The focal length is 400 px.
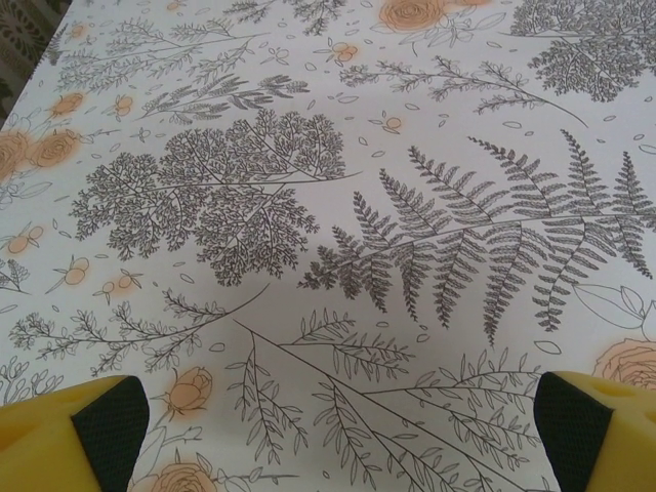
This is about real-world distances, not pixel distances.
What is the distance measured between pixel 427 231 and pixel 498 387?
71mm

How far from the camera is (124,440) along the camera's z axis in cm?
8.5

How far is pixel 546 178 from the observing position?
0.598 feet

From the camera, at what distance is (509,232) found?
0.17 m

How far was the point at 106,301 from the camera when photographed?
7.70 inches

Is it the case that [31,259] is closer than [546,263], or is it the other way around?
[546,263]

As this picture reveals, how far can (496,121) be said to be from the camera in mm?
202

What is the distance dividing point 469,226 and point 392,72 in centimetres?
10.9

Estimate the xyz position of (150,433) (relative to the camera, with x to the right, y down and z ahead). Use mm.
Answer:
(-75, 77, 163)

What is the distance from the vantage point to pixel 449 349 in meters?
0.16

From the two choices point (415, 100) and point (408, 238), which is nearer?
point (408, 238)

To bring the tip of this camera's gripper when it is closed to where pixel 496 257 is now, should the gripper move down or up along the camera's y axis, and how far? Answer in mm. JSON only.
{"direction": "up", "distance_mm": 30}

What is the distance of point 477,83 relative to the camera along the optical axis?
215 millimetres

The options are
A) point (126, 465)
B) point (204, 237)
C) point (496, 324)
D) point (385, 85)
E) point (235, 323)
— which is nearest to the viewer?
point (126, 465)

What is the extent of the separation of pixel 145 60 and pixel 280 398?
0.25 m

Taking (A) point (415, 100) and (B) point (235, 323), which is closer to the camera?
(B) point (235, 323)

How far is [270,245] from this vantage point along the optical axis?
0.19m

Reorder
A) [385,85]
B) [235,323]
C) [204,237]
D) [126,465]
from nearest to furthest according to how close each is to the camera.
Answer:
[126,465]
[235,323]
[204,237]
[385,85]

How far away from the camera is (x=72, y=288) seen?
7.98 inches

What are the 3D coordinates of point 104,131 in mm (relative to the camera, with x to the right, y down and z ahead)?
(-146, -74, 253)

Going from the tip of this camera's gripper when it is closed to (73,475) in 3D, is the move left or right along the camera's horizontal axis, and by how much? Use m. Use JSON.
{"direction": "left", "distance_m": 0.047}

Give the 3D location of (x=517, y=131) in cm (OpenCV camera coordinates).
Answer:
(9.2, -5.7, 19.7)

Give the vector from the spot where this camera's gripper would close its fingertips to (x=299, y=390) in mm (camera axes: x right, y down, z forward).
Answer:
(-15, 23, 67)

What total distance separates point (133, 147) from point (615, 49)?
27.6 cm

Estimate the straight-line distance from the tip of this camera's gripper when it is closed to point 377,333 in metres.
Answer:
0.07

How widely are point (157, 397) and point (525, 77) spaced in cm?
23.9

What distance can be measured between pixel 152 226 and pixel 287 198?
75 mm
